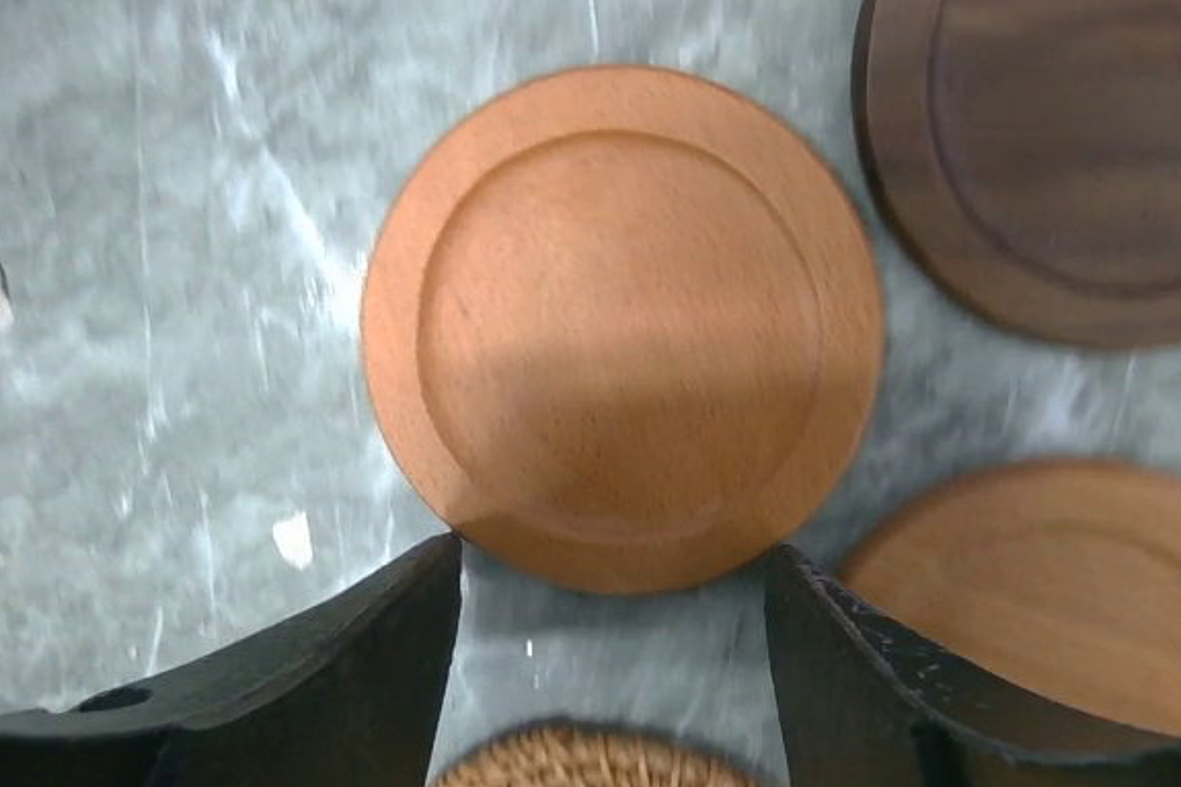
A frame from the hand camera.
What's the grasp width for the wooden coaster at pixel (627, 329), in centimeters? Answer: Approx. 8.8 cm.
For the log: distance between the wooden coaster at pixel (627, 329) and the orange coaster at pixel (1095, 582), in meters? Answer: Approx. 0.095 m.
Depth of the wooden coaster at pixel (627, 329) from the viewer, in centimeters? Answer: Approx. 13.8 cm.
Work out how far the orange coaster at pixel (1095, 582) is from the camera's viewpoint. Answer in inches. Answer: Approx. 5.7 in.
